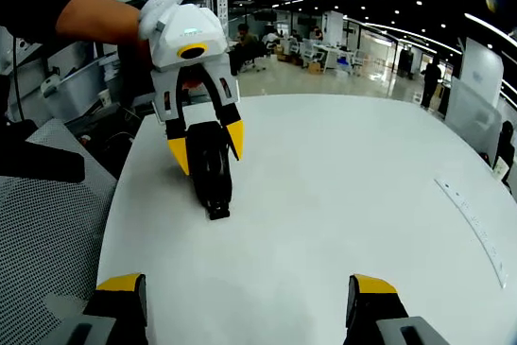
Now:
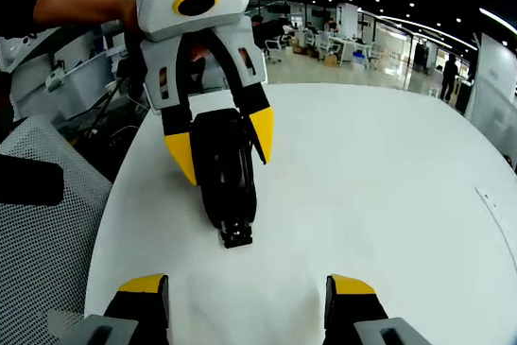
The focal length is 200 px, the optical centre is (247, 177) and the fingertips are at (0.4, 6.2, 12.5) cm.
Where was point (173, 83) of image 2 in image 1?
[174, 103]
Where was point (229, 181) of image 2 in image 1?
[212, 170]
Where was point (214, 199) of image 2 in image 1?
[202, 184]
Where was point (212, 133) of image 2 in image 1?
[200, 138]
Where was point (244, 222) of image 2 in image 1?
[223, 201]
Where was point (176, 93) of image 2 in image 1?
[176, 109]
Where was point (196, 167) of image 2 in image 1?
[189, 163]
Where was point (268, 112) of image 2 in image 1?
[240, 123]
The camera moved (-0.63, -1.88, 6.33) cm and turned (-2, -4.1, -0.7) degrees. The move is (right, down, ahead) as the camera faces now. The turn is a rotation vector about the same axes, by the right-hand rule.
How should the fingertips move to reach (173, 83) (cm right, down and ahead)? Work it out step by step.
Same point in image 1: (174, 103)
Lens distortion: large, but it has little effect on this depth
Without the rotation = (174, 103) rotated by (2, 4.1, 0.7) degrees = (190, 96)
Shift in x = 190 - 173 = 17 px
Pixels from centre = 190 - 247 = -57 px
Depth = (focal length × move right - pixels from centre × move ahead) / shift = (200 × (-0.63) - (-57) × 6.33) / 17 = (-126 - (-360.81)) / 17 = 234.81 / 17 = 13.8 cm
Right of the camera ≈ -5.9 cm
Down from the camera ≈ -7.4 cm
From the fingertips = (right, down, depth) - fingertips = (-5.9, -7.4, 13.8) - (0.4, 6.2, 12.5) = (-6.3, -13.6, 1.3) cm
Between the fingers? no
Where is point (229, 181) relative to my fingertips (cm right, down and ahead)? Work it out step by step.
Same point in image 1: (212, 170)
Lens distortion: too large to triangulate
Estimated depth ≈ 14.7 cm
Right of the camera = (x - centre x) × depth / focal length = (229 - 247) × 14.7 / 200 = -1.3 cm
Down from the camera = (y - centre y) × depth / focal length = (181 - 177) × 14.7 / 200 = 0.3 cm
From the fingertips = (right, down, depth) - fingertips = (-1.3, 0.3, 14.7) - (0.4, 6.2, 12.5) = (-1.7, -5.9, 2.2) cm
Between the fingers? no
